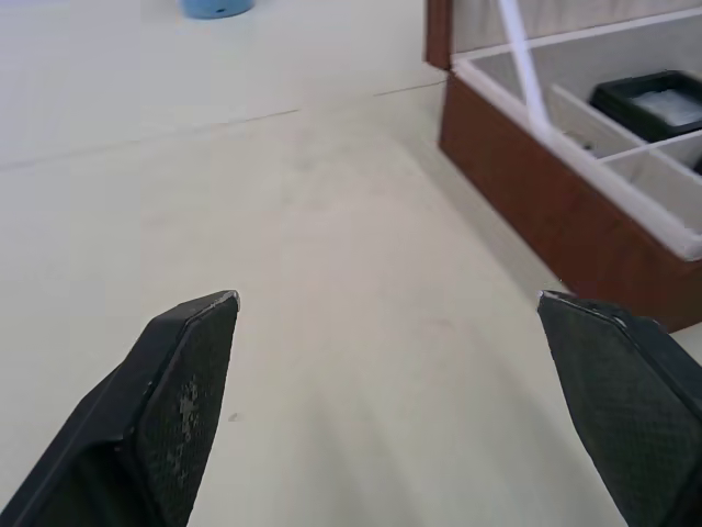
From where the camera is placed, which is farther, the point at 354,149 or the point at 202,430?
the point at 354,149

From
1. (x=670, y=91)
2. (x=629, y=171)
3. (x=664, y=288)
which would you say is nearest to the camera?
(x=664, y=288)

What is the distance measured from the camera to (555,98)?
0.277 meters

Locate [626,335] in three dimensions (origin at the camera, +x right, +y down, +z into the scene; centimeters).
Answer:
(4.5, 1.2, 7.0)

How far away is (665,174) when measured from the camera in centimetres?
21.7

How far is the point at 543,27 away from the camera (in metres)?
0.276

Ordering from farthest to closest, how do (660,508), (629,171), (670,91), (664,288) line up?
(670,91)
(629,171)
(664,288)
(660,508)

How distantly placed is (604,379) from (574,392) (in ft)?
0.039

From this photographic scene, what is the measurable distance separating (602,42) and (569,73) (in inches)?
1.05

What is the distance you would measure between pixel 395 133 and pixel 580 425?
0.254 m

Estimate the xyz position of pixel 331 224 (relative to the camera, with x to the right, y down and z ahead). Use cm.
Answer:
(-1.2, -2.1, 24.4)

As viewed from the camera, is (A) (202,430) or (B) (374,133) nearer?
(A) (202,430)

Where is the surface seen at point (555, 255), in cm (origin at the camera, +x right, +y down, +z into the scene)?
(9.6, -0.3, 20.3)

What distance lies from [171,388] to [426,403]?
12.3 centimetres

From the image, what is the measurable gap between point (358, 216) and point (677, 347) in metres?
0.191

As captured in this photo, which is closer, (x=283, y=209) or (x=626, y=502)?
(x=626, y=502)

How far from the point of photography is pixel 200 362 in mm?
75

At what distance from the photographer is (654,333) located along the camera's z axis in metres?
0.069

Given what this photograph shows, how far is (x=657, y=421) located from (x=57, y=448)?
0.083 meters

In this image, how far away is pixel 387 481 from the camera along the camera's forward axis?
148 mm

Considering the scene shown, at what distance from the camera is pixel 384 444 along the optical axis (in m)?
0.158

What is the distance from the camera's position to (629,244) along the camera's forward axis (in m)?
0.163

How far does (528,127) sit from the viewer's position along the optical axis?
19.9 cm
